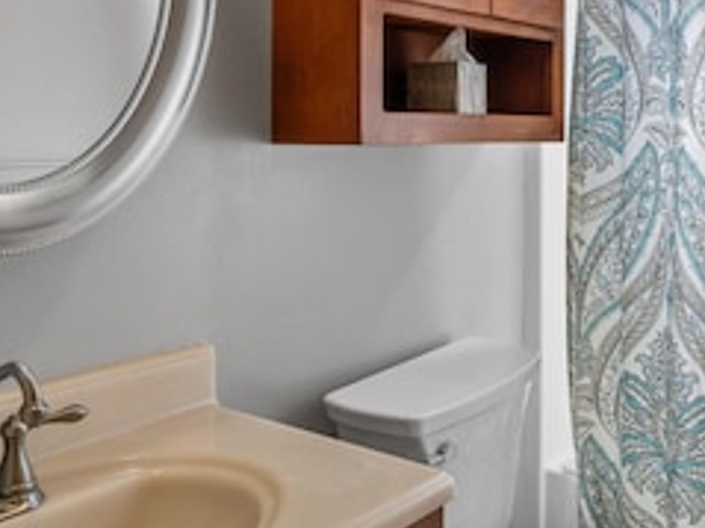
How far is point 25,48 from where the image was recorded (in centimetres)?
106

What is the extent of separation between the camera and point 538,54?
165 cm

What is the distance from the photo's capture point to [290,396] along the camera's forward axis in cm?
147

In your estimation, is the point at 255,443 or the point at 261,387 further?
the point at 261,387

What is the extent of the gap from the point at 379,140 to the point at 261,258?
0.27m

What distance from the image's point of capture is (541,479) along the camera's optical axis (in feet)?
7.17

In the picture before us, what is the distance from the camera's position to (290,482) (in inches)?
39.7

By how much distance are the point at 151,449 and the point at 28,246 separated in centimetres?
30

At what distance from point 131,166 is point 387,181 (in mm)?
581

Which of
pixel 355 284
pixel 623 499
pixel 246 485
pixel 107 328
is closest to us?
pixel 246 485

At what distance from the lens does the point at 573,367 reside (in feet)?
6.33

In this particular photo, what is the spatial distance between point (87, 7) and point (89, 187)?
23 centimetres

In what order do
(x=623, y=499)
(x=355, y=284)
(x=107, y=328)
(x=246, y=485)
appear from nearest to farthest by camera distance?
(x=246, y=485)
(x=107, y=328)
(x=355, y=284)
(x=623, y=499)

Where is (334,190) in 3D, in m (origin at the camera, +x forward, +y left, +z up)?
(1.50, 0.02, 0.13)

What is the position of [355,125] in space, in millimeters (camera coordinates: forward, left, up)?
(1243, -9, 204)

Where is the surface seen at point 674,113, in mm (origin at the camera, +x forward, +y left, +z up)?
(1696, -677, 314)

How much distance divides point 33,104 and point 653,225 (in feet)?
4.03

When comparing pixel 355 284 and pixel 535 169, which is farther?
pixel 535 169

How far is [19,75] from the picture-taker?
106cm

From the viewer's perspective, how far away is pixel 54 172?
3.54 feet

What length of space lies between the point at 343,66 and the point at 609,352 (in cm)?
98

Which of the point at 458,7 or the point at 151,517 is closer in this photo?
the point at 151,517

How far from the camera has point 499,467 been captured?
1615mm
